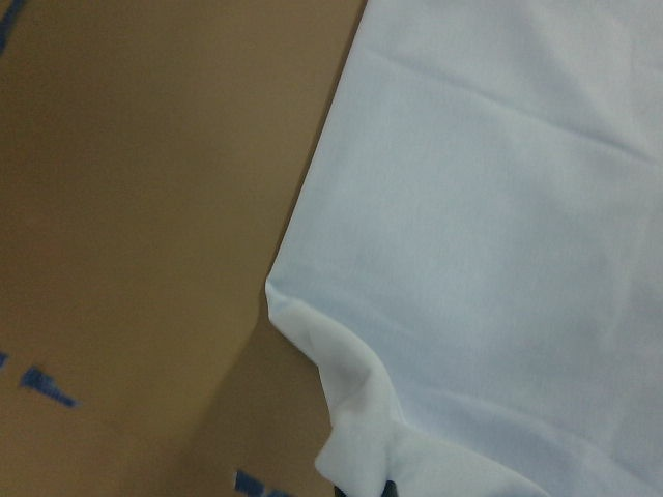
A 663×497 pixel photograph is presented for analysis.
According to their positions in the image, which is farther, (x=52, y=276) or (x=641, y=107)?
(x=641, y=107)

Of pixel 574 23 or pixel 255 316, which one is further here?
pixel 574 23

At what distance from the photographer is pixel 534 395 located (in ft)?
0.952

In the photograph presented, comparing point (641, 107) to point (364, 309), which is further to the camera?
point (641, 107)

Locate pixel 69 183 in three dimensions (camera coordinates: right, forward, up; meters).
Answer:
(-0.153, 0.281, 0.039)

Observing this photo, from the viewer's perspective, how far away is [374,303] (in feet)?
0.937

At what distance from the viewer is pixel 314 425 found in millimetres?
280

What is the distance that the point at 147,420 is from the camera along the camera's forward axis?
27.4 centimetres

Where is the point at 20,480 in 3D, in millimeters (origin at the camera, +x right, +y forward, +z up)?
(-174, 266, -128)

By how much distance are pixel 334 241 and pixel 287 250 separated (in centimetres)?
2.8

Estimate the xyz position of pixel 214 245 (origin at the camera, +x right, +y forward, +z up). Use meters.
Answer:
(-0.069, 0.283, 0.003)

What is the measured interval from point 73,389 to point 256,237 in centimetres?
13.4

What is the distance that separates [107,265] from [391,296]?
166mm

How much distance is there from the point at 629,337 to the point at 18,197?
1.233ft

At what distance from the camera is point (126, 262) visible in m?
0.279

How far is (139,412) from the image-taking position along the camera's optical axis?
0.899 feet

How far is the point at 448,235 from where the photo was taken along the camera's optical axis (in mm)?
292

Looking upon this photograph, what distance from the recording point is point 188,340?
10.97 inches

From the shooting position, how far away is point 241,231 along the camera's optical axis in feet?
0.935

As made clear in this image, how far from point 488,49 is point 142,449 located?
1.038 ft
